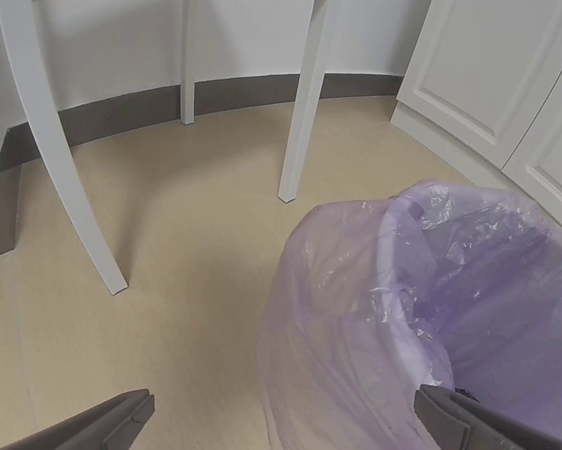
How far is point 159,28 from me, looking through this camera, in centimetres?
The estimated depth of point 159,28 from the camera is 53.7 cm.
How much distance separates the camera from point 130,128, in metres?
In camera coordinates, point 130,128 has a depth of 0.644 m.
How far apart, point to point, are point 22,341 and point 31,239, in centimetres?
The direct distance between point 22,341 and point 31,239 works out to 18.9 cm.
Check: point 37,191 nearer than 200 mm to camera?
no
